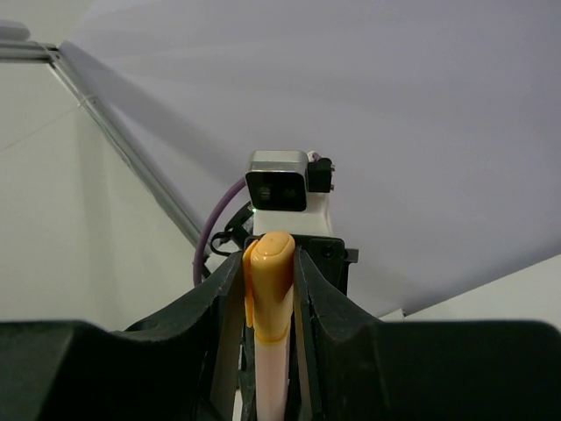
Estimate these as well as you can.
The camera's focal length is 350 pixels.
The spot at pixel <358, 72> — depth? It's roughly 60.4 cm from the lens.
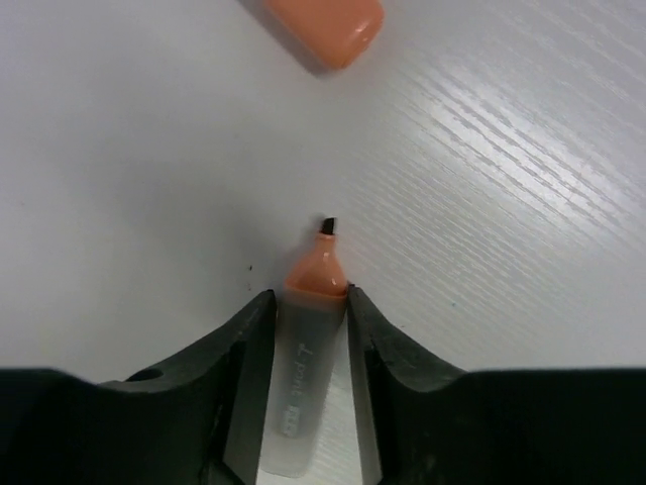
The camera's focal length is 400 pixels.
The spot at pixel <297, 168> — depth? It's roughly 13.6 cm from the lens.
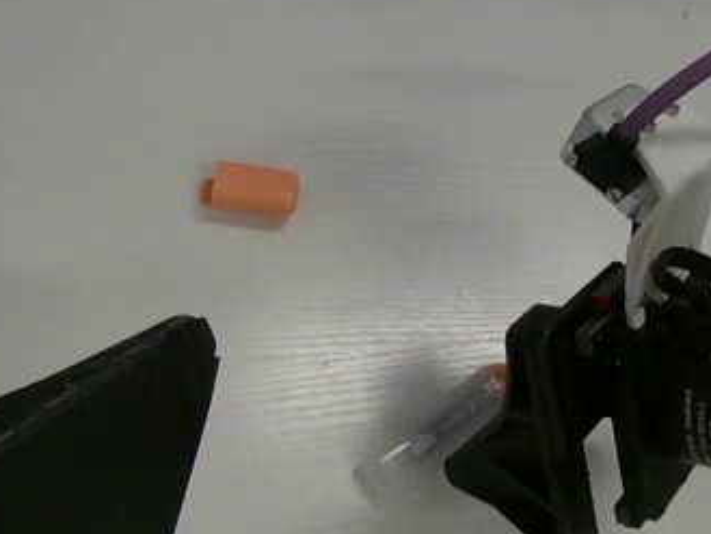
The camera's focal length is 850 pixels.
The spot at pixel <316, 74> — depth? It's roughly 46.3 cm from the lens.
